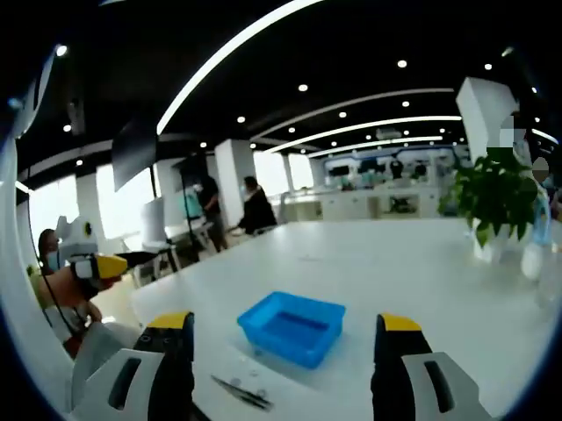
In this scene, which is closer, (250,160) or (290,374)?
(290,374)

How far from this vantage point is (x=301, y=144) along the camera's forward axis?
4538mm

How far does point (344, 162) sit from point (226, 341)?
4.789 meters

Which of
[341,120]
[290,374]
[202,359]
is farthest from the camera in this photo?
[341,120]

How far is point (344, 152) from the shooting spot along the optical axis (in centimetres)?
451.8

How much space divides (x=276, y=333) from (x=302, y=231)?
2.403 ft

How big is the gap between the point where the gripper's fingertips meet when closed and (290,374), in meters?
0.183

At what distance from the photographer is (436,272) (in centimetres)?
34.9

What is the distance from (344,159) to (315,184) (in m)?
1.045

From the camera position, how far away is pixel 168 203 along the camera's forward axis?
3.519 m

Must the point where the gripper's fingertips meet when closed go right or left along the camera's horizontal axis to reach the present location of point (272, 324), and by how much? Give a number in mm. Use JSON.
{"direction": "left", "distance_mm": 25}

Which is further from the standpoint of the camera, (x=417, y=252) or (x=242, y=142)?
(x=242, y=142)

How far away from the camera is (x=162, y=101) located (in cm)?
153.1

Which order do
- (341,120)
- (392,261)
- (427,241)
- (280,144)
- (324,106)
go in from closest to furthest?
(392,261) < (427,241) < (324,106) < (341,120) < (280,144)

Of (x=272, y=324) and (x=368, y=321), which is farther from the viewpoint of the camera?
(x=272, y=324)

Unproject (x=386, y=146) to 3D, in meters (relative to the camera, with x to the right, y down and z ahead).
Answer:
(2.672, -2.034, 3.953)

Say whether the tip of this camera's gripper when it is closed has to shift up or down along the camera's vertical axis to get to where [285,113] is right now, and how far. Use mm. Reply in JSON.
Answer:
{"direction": "up", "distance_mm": 2273}

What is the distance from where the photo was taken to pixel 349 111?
11.265 feet

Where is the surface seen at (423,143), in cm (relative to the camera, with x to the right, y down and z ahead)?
(356.1, -206.6, 337.9)

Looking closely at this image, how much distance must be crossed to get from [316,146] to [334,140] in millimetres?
518

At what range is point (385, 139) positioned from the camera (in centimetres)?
379.7

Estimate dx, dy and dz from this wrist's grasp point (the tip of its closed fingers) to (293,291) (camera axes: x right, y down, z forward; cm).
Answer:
(2.3, 10.9, 32.8)

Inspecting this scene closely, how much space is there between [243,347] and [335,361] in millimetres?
163

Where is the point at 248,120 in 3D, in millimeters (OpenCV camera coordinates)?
(-685, -2084, 3258)

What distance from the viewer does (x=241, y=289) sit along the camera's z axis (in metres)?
0.502

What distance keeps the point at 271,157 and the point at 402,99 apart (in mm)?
3522

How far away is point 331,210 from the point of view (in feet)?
9.066
